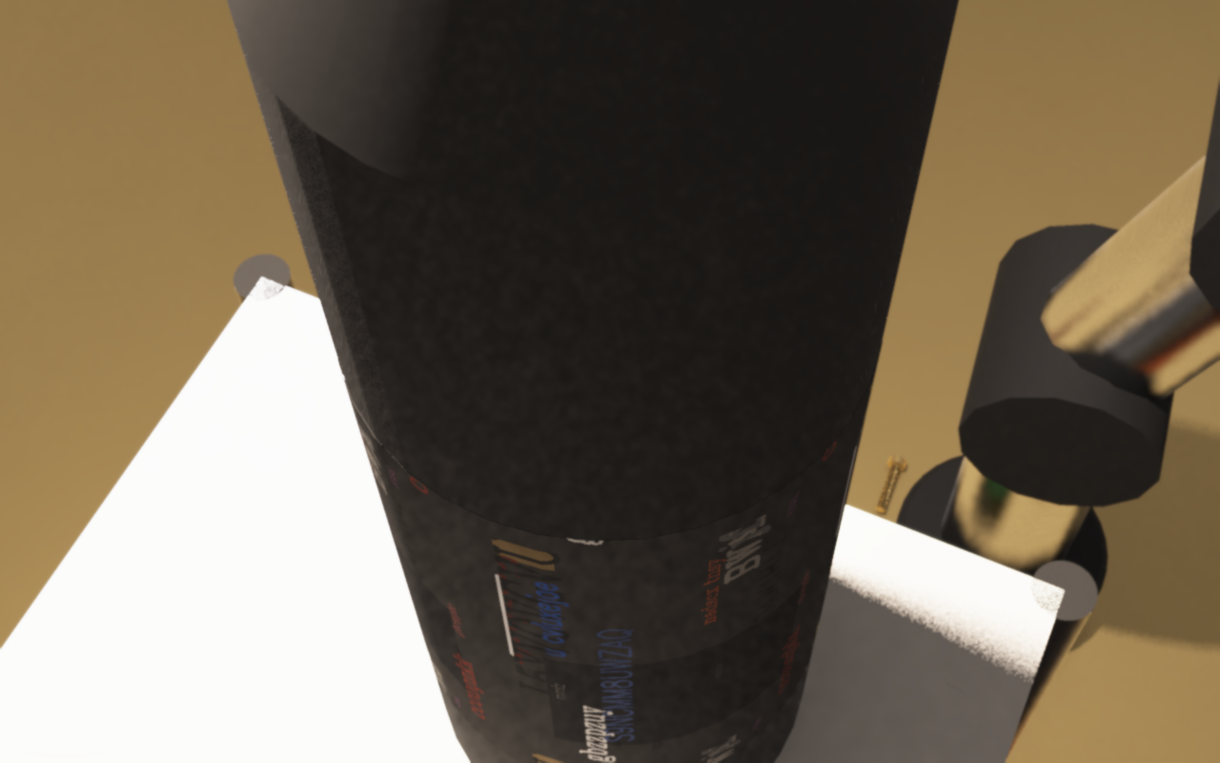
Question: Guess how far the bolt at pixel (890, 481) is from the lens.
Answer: 86.2 cm

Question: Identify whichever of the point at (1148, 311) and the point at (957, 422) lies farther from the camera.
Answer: The point at (957, 422)

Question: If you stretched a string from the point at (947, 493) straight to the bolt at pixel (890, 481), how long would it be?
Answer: 4.3 cm

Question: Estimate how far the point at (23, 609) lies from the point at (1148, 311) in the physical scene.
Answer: 58.2 cm

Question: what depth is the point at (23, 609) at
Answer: 84.1 cm

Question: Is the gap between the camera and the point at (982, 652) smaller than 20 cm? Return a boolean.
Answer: False

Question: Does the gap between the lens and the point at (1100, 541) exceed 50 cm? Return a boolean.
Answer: True

